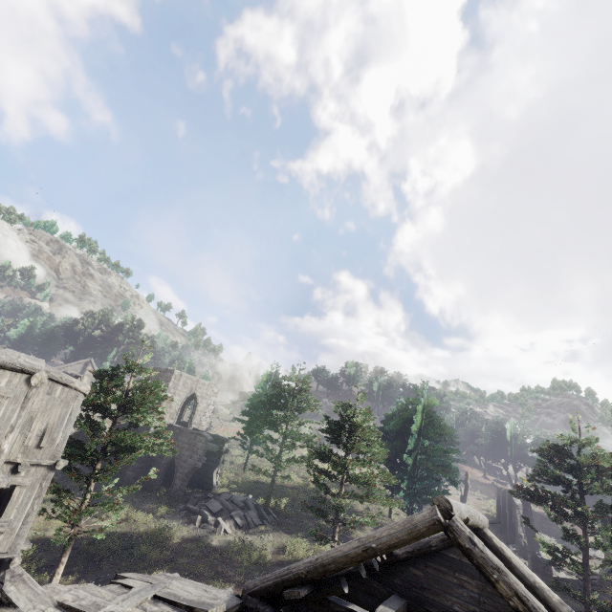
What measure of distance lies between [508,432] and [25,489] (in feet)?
220

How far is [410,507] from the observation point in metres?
22.8

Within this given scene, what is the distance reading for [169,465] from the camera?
82.7 feet

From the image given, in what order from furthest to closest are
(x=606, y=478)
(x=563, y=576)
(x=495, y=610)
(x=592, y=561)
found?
(x=592, y=561) > (x=563, y=576) > (x=606, y=478) > (x=495, y=610)

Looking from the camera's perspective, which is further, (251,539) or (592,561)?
(592,561)

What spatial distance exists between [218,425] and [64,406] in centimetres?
5422

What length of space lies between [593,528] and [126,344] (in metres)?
65.3

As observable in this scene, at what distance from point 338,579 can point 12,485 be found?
11.1 metres

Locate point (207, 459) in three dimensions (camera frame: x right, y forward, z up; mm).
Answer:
(-8734, 27266, -13675)

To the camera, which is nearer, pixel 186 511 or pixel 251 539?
pixel 251 539

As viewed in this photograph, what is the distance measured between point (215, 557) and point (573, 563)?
18.5 meters

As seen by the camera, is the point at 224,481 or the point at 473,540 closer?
the point at 473,540

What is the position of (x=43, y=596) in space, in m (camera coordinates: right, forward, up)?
(-5.23, 6.10, -5.79)

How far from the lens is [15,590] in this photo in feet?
19.7

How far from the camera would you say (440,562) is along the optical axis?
9523mm

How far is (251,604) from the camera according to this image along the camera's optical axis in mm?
7102

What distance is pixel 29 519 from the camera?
10.3m

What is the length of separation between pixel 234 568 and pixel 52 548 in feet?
30.6

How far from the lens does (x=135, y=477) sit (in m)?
25.2

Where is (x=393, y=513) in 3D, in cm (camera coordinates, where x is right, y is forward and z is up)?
(822, 2873, -1944)

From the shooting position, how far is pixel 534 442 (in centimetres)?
5622

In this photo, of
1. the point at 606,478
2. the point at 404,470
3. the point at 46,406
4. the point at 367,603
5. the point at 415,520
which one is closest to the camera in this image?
the point at 415,520

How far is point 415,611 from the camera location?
359 inches
